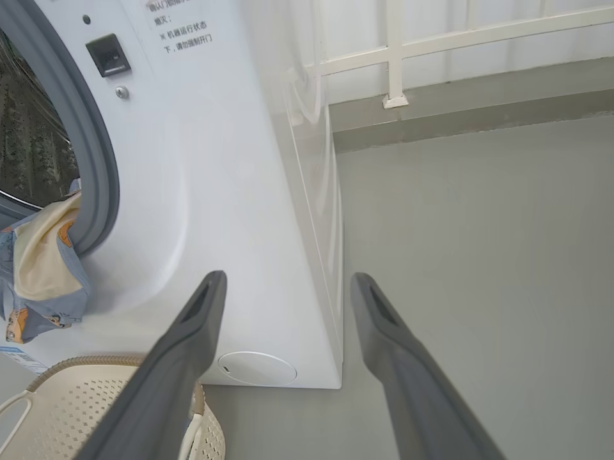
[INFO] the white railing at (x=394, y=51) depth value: 86.2 cm
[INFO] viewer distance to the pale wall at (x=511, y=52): 98.0 cm
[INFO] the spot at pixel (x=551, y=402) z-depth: 39.5 cm
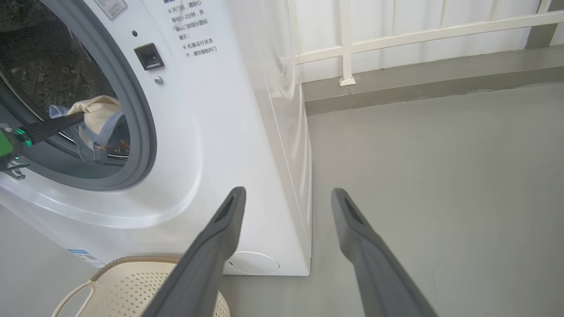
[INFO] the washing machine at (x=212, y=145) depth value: 24.3 cm
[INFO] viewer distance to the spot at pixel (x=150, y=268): 43.9 cm
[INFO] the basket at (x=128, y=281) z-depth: 45.3 cm
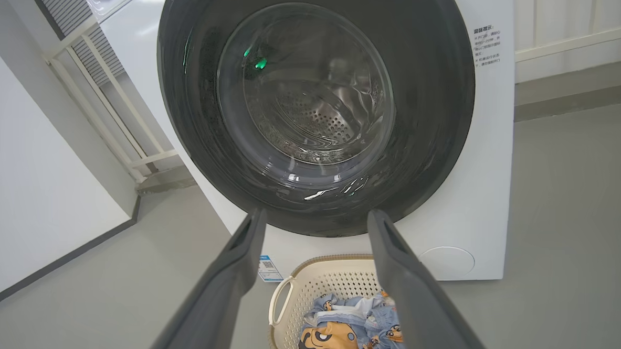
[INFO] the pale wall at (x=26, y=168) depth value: 115.7 cm
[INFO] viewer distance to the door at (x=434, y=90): 31.7 cm
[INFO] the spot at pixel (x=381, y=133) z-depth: 41.0 cm
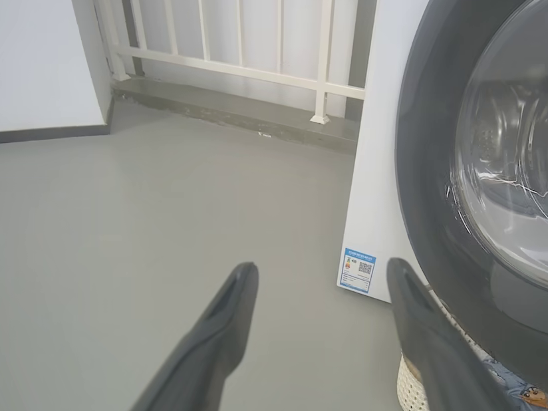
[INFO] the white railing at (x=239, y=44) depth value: 141.9 cm
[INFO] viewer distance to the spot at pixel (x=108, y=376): 59.3 cm
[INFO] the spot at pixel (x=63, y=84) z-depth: 127.9 cm
